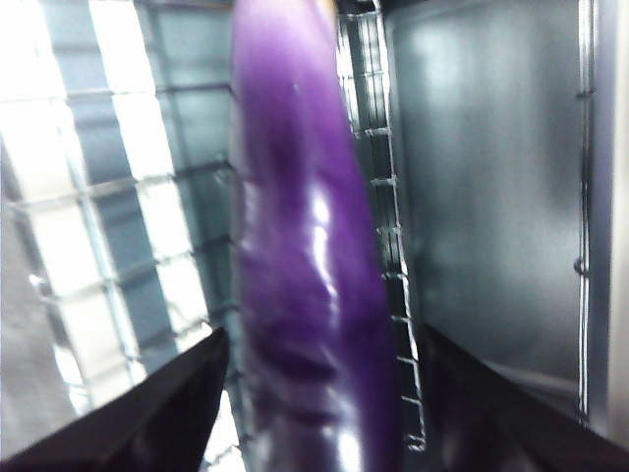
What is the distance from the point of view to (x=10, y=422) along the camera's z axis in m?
0.167

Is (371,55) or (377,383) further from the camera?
(371,55)

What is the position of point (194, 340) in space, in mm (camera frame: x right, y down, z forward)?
(-65, 54, 225)

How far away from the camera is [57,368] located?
0.180 m

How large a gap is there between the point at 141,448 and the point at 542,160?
218mm

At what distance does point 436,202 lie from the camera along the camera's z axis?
25.5 cm

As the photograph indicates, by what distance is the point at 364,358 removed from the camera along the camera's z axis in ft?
0.381

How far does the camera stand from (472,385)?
8.7 centimetres

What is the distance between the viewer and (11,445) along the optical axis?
168mm

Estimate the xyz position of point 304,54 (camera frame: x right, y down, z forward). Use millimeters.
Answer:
(-4, -44, 109)

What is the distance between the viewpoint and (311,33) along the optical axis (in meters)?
0.109

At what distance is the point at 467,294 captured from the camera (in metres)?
0.263

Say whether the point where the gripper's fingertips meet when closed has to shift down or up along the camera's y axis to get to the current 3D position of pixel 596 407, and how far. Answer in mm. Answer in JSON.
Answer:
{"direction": "down", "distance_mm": 24}

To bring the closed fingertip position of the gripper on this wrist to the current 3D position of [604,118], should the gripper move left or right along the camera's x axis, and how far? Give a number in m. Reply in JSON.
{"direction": "right", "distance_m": 0.074}

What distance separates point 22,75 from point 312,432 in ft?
0.526

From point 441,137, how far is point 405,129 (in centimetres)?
2.1

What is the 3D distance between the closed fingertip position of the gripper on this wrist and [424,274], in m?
0.161

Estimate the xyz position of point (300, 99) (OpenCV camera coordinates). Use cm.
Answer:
(-0.5, -3.3, 11.0)

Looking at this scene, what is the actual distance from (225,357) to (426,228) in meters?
0.173

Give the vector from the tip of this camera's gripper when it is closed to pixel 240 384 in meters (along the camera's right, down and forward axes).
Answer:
(-0.034, 0.031, 0.057)

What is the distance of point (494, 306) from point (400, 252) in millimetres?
62

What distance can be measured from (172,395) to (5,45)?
0.486 feet

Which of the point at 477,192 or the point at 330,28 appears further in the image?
the point at 477,192

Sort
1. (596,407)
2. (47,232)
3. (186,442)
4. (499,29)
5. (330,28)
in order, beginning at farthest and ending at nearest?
(499,29) → (47,232) → (596,407) → (330,28) → (186,442)

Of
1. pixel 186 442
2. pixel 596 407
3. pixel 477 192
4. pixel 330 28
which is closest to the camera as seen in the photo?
pixel 186 442

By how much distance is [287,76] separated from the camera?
110mm
